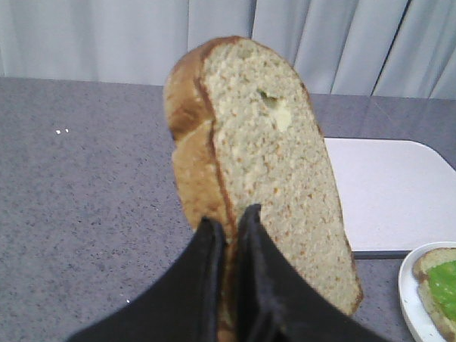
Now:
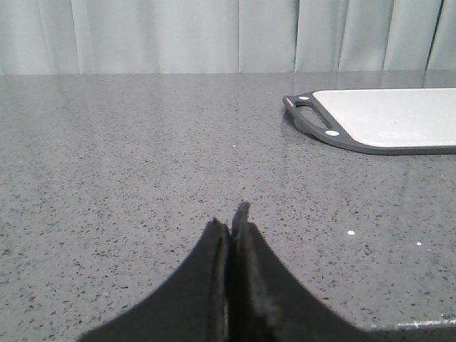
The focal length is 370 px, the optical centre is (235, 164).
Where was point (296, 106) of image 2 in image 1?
hidden
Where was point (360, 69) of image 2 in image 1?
[309, 90]
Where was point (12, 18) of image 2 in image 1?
out of view
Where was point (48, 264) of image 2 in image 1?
out of view
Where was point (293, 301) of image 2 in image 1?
on the gripper
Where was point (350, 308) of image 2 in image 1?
out of view
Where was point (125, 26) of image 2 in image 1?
[58, 29]
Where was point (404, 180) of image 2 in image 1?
hidden
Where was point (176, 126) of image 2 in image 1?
[110, 196]
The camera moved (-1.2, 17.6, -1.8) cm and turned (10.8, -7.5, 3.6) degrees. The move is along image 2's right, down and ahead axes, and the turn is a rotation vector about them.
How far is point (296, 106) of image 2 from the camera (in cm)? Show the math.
In image 1: hidden, so can't triangulate
Depth ≈ 53.4 cm
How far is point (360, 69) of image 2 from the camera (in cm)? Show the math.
In image 1: (309, 90)
Lens distortion: small
Without the rotation = (309, 90) rotated by (-10.8, 7.5, -3.6) degrees = (356, 153)
Shift in y = 153 - 69 = 84 px
Pixels from centre = 153 - 164 = -11 px
Depth = (focal length * move down - pixels from centre * move ahead) / shift = (370 * 17.6 - (-11) * (-1.8)) / 84 = (6512 - 19.8) / 84 = 6492.2 / 84 = 77.3 cm
